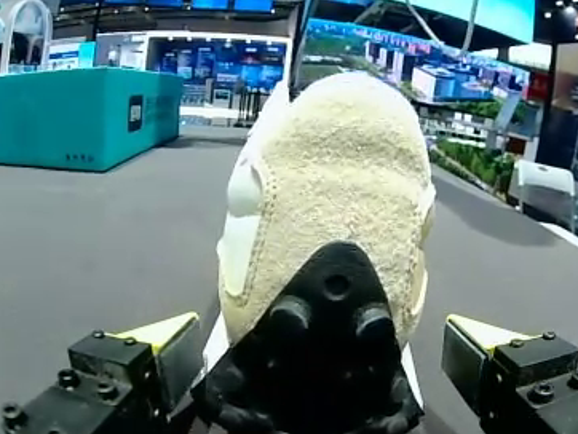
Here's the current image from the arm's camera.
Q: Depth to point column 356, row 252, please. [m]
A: 0.076 meters
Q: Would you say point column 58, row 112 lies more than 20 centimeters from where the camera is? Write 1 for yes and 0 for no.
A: 1
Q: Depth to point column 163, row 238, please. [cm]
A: 25.7 centimeters
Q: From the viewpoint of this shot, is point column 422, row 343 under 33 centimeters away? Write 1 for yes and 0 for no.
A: 1
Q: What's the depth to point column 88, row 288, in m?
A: 0.180 meters
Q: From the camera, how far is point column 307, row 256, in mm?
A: 82 millimeters
